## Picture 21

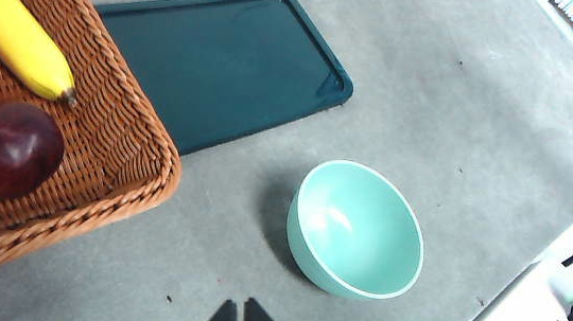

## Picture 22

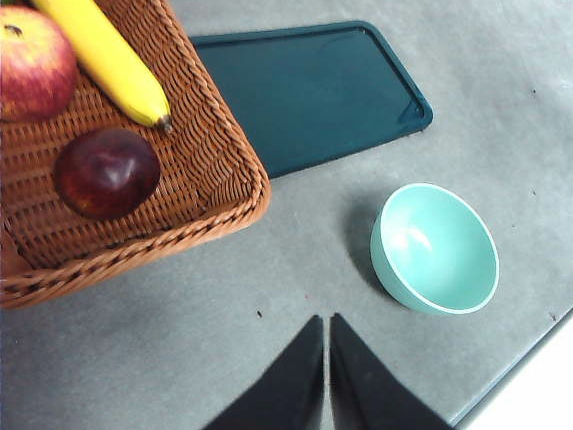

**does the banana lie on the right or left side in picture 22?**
left

